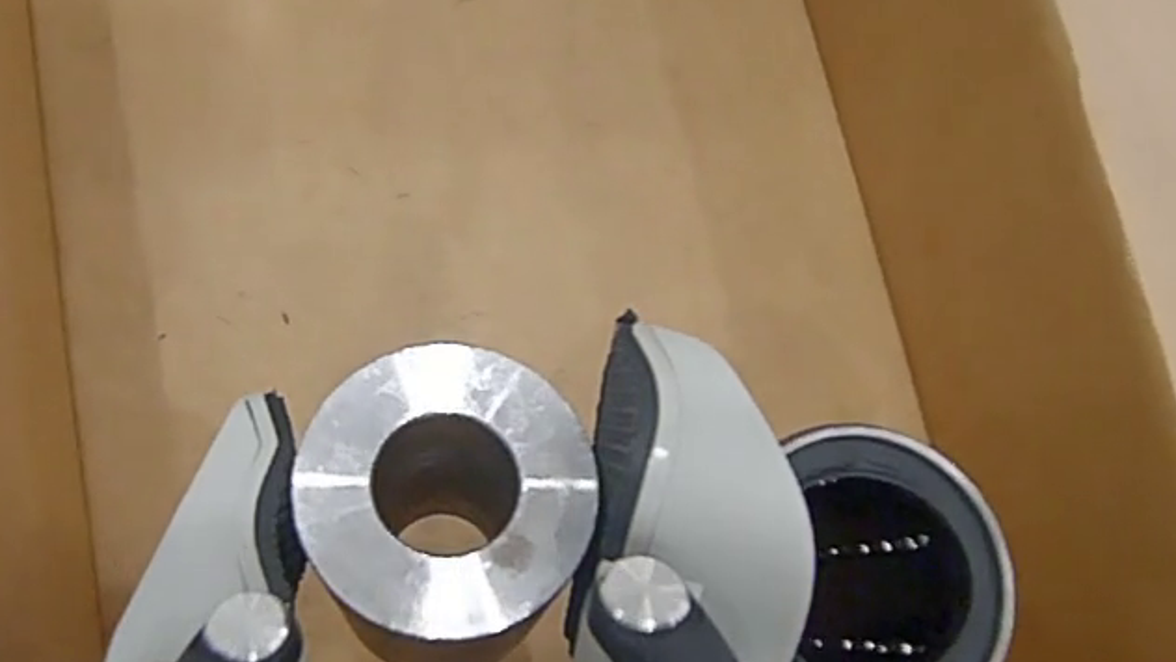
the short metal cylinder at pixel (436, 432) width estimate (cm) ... 3.7
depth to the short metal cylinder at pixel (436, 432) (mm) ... 115
